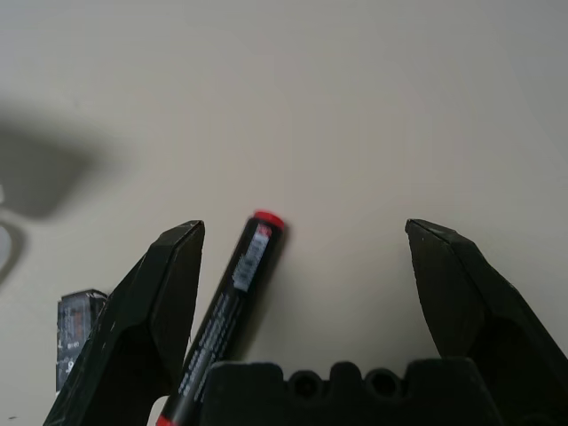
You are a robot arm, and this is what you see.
How far off is the point at 236,177 from whoever took this picture, in millimetres? Digits only.
187

the point at 520,331 vs the point at 29,223, which is further away
point at 29,223

What's nearer the camera in this picture, the point at 205,29 or the point at 391,151?
point at 391,151

Please compute the straight-line distance between the point at 520,331 and the point at 180,88. Use millimetres. Digits only.
209

